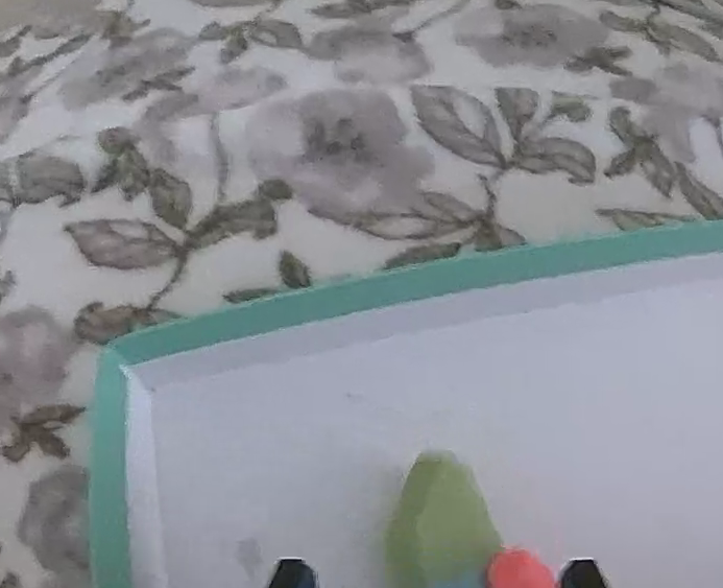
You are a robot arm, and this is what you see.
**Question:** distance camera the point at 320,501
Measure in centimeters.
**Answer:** 17.6 centimeters

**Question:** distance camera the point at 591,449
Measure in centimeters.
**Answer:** 17.6 centimeters

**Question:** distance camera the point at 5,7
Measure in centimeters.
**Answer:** 39.2 centimeters

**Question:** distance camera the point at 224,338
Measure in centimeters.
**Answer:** 19.0 centimeters

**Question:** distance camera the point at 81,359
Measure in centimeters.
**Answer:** 21.8 centimeters

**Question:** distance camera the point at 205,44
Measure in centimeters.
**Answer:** 32.2 centimeters

